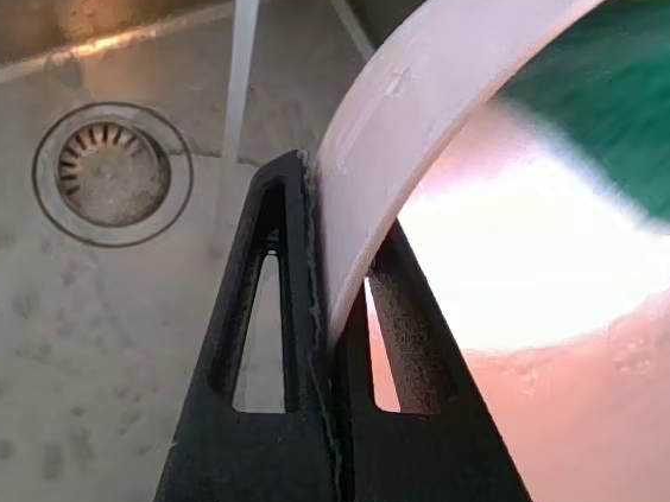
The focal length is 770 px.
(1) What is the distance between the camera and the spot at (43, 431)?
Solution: 0.49 m.
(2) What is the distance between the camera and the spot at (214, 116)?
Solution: 0.59 m.
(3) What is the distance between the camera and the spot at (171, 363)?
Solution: 0.52 m.
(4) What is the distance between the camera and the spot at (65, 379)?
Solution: 0.50 m.
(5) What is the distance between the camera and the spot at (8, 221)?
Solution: 0.53 m.
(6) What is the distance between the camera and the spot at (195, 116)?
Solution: 0.59 m.
